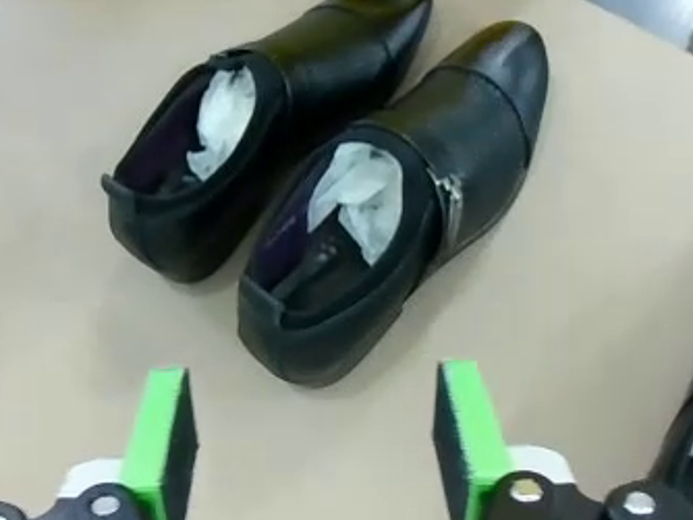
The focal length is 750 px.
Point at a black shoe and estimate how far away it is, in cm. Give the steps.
Pixel: (453, 121)
Endpoints: (336, 137), (455, 252)
Size in the image = sqrt((455 - 336)^2 + (252 - 137)^2) = 165 px
Real size ≈ 8.9 cm
Distance = focal length * real size / size in the image = 750 * 8.9 / 165 = 40.5 cm
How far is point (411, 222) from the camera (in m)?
0.37
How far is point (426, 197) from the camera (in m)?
0.38
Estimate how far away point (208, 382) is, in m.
0.44
